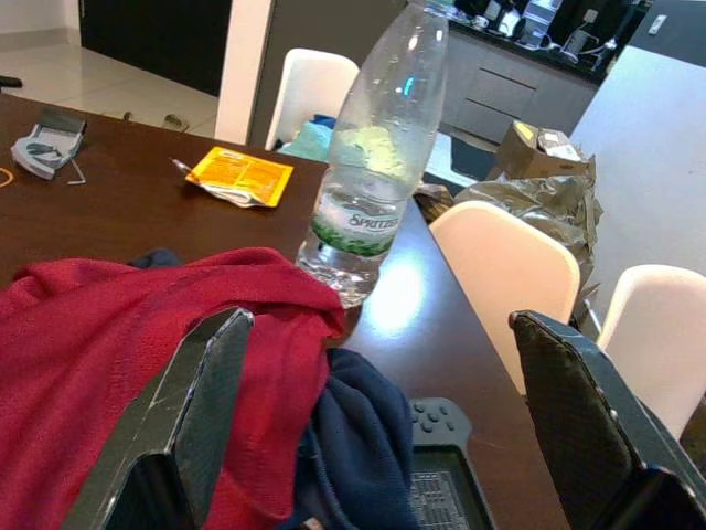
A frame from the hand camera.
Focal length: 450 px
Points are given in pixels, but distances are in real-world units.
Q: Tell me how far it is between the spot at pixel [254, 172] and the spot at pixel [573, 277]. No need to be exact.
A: It comes to 476 millimeters.
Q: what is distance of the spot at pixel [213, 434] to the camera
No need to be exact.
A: Depth: 83 millimeters.
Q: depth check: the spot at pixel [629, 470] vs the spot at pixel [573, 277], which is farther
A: The spot at pixel [573, 277], it's more distant.
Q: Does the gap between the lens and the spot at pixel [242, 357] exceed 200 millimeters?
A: No
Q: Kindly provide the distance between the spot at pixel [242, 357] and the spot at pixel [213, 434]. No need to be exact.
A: Roughly 24 millimeters.
